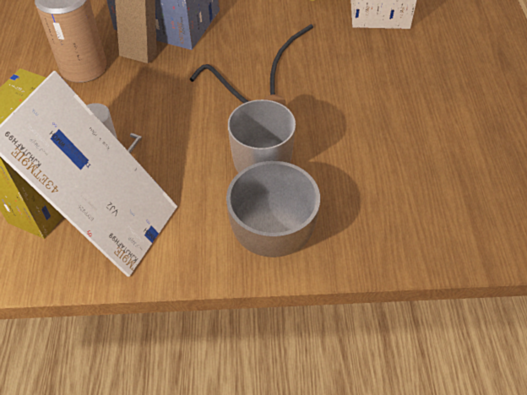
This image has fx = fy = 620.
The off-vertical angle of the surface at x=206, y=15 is 0 deg.
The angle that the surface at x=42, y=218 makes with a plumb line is 0 deg.
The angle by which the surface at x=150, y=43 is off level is 90 deg.
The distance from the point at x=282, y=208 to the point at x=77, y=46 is 0.35m.
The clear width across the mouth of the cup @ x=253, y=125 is 0.08m.
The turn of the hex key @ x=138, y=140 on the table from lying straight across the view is 65 deg.
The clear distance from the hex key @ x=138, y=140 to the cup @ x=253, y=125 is 0.12m.
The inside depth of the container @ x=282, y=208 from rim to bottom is 0.05m.
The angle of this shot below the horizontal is 53 deg.
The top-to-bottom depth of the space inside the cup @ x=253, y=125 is 0.06m.
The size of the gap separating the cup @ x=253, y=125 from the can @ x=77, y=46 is 0.23m.
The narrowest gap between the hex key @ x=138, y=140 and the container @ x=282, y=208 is 0.16m.
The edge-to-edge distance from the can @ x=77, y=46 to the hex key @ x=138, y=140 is 0.12m.
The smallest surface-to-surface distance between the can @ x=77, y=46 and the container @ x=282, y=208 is 0.29m.
